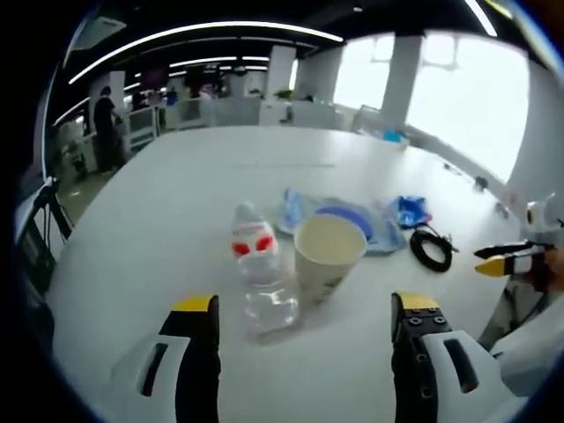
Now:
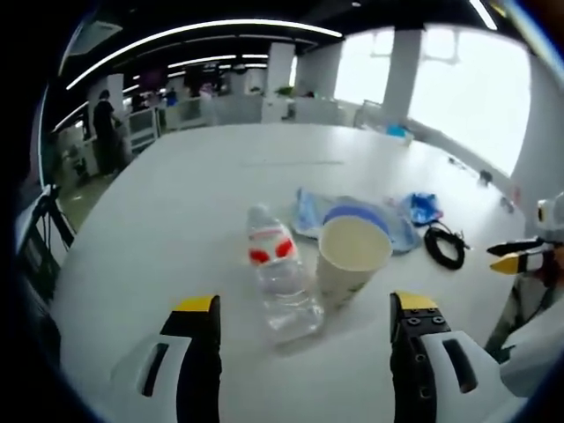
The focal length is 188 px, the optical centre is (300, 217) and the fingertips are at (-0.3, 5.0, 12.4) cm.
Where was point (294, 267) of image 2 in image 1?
[274, 261]
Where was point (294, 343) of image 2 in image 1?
[272, 333]
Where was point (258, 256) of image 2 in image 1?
[239, 248]
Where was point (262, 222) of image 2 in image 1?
[248, 219]
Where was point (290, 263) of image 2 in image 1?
[270, 257]
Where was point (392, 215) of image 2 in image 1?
[378, 217]
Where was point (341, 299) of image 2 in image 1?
[319, 293]
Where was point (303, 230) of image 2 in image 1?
[288, 228]
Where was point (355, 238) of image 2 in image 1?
[331, 235]
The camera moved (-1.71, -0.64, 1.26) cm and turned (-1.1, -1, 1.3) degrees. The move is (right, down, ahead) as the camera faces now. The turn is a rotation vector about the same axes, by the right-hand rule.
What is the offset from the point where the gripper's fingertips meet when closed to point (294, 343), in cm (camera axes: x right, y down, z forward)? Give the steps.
Match in image 1: (272, 333)
Lens distortion: too large to triangulate
Estimated depth ≈ 15.5 cm
Right of the camera ≈ -0.6 cm
Down from the camera ≈ 12.5 cm
From the fingertips = (right, down, depth) − fingertips = (-0.6, 12.5, 15.5) − (-0.3, 5.0, 12.4) = (-0.3, 7.5, 3.1) cm
Is that point where the fingertips would close? no
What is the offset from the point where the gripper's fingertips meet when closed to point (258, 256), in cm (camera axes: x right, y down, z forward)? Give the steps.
Match in image 1: (239, 248)
Lens distortion: too large to triangulate
Estimated depth ≈ 17.5 cm
Right of the camera = (x − centre x) × depth / focal length = (258 − 300) × 17.5 / 188 = -3.9 cm
Down from the camera = (y − centre y) × depth / focal length = (256 − 217) × 17.5 / 188 = 3.6 cm
From the fingertips = (right, down, depth) − fingertips = (-3.9, 3.6, 17.5) − (-0.3, 5.0, 12.4) = (-3.6, -1.4, 5.1) cm
Is that point where the fingertips would close? no
